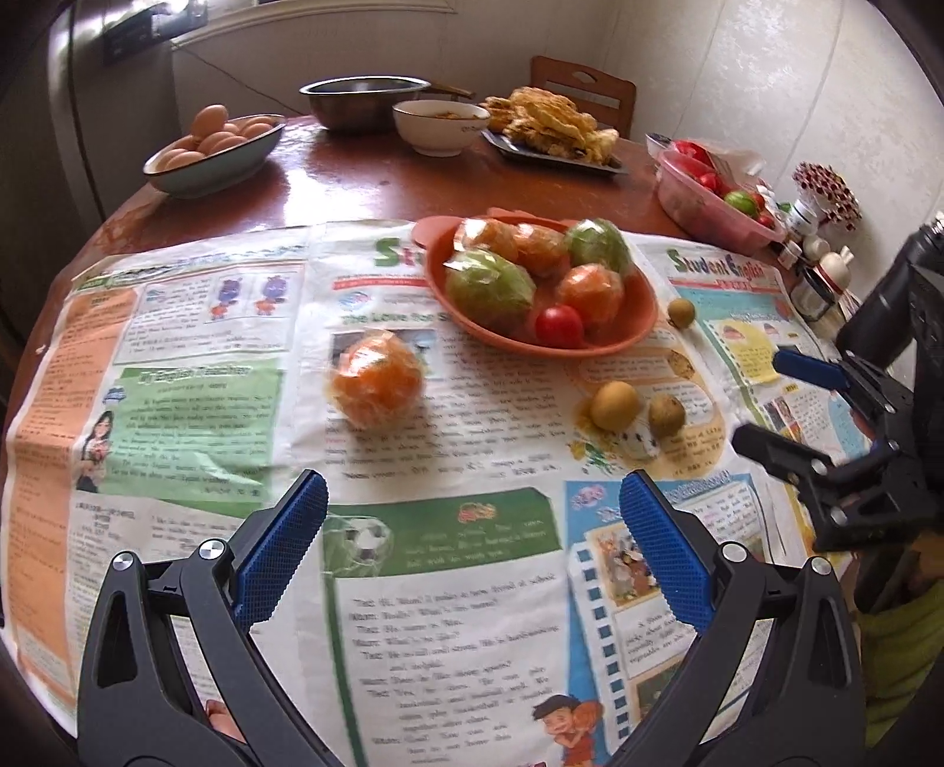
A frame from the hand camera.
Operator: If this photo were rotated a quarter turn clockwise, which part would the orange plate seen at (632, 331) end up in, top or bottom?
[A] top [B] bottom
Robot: B
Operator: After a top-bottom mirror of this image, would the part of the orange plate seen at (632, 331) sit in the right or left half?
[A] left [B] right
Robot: B
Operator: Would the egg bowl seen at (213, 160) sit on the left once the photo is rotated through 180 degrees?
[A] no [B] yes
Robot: A
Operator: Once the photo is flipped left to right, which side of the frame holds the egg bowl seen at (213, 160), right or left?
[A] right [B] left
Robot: A
